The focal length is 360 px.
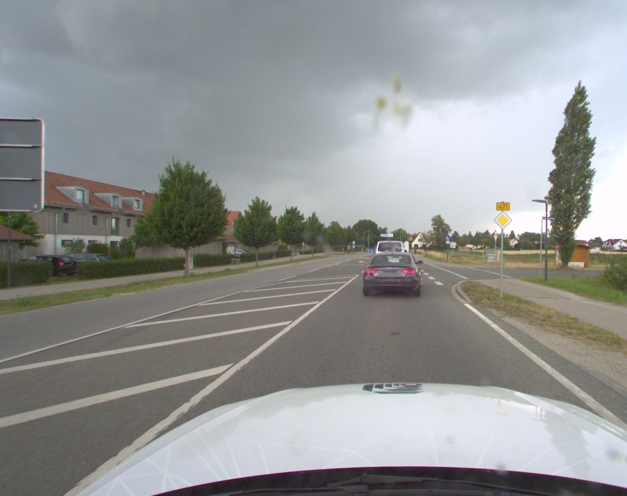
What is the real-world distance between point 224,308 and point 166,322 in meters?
1.70

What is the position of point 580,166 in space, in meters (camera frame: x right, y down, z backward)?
(21.20, -6.37, -25.25)

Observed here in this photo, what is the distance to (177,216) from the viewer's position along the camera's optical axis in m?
24.3

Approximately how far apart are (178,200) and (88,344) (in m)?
19.0

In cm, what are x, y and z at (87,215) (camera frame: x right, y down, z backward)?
(-2482, -364, -4767)

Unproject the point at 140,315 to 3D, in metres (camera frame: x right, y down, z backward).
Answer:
(-3.83, 1.55, -9.46)

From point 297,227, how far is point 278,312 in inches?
1532

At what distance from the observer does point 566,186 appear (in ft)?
87.3

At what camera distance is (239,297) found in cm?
1209

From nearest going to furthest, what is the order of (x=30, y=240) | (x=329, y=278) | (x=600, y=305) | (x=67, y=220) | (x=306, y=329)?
(x=306, y=329) < (x=600, y=305) < (x=329, y=278) < (x=30, y=240) < (x=67, y=220)

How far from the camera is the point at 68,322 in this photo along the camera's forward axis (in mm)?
9142

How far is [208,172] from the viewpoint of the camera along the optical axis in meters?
26.2

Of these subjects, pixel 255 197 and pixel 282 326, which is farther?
pixel 255 197

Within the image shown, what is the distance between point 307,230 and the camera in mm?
49187

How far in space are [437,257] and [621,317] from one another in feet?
143

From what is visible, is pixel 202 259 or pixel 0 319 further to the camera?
pixel 202 259

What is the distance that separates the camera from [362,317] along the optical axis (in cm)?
798

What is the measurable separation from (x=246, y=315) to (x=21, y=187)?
920 cm

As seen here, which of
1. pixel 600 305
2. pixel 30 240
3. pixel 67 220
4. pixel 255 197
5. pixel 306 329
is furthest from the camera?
pixel 67 220

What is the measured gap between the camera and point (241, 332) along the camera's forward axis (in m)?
7.12

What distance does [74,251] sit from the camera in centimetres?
4360

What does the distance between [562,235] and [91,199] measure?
5186 cm

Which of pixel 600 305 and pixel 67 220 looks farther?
pixel 67 220
